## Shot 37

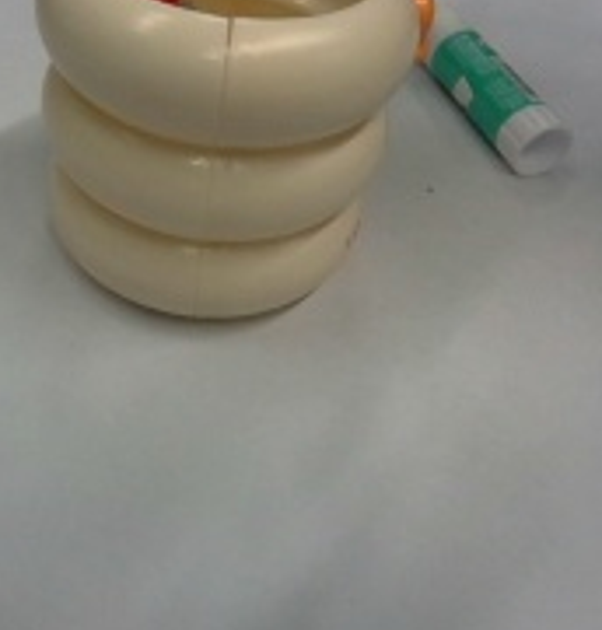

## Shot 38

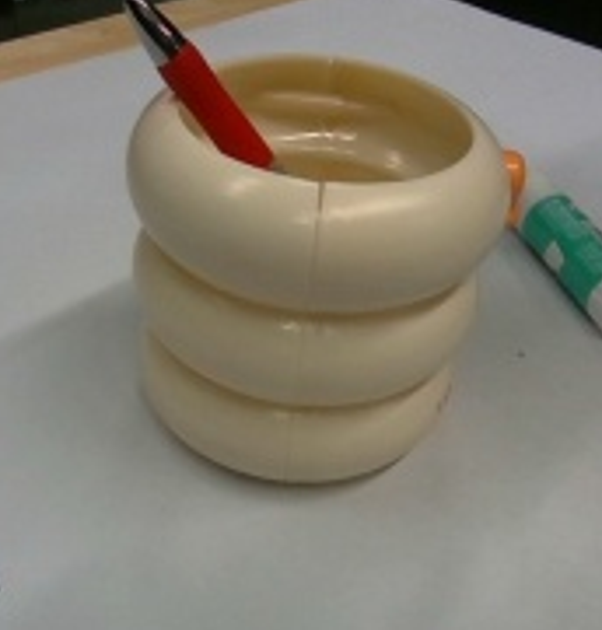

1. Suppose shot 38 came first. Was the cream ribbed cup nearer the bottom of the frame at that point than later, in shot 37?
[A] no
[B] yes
B
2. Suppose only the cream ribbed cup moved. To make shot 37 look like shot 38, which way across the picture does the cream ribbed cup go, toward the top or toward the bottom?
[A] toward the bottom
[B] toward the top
A
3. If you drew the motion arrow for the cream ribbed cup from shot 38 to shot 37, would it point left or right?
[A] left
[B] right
A
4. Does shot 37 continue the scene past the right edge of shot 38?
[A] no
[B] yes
B
